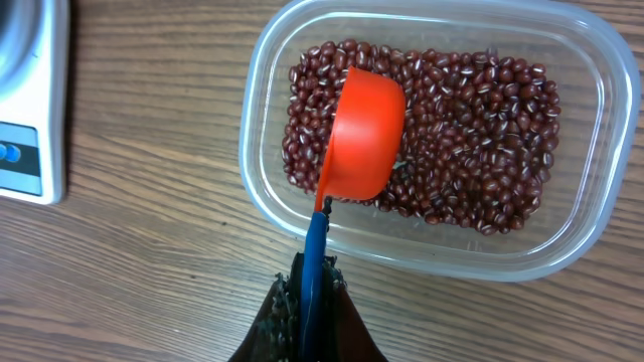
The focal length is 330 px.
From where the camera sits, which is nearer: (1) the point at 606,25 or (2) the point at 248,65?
(1) the point at 606,25

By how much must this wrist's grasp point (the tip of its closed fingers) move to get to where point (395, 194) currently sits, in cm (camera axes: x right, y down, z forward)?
(4.4, -2.6, 9.0)

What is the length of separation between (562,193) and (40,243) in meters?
0.398

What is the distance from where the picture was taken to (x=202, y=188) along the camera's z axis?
243 mm

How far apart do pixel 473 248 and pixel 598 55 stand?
0.101m

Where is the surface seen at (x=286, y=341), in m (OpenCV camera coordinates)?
(-0.006, 0.030, 0.061)

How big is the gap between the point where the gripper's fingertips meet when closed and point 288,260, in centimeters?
14.3

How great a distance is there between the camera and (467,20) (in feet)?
0.453

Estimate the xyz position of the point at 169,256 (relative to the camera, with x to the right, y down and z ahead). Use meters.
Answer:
(-0.117, 0.060, 0.254)

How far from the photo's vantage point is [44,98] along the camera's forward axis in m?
0.240

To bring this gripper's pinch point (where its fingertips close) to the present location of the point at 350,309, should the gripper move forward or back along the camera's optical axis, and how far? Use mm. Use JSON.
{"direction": "back", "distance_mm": 21}

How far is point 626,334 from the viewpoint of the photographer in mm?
193

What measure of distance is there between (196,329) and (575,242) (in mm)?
252

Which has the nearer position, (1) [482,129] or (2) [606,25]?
(2) [606,25]

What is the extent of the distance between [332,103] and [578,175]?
0.151m

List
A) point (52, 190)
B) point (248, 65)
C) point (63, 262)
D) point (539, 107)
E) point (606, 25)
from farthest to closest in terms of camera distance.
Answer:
point (63, 262) → point (52, 190) → point (248, 65) → point (539, 107) → point (606, 25)

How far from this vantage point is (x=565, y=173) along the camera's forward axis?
7.47 inches

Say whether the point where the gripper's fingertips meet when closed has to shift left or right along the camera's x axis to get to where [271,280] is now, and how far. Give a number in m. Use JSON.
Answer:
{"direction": "left", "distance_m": 0.035}

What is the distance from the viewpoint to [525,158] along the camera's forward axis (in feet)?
0.520

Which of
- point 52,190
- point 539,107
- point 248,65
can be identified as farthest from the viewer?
point 52,190

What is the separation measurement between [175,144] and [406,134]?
0.169 meters

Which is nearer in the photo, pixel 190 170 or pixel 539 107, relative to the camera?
pixel 539 107

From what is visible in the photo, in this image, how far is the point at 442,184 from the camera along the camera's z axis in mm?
178

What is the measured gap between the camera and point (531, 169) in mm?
158

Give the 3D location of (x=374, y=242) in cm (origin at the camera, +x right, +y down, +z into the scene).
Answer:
(2.6, 2.9, 15.2)

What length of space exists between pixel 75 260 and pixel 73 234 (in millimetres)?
23

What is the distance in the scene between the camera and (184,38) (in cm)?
23.6
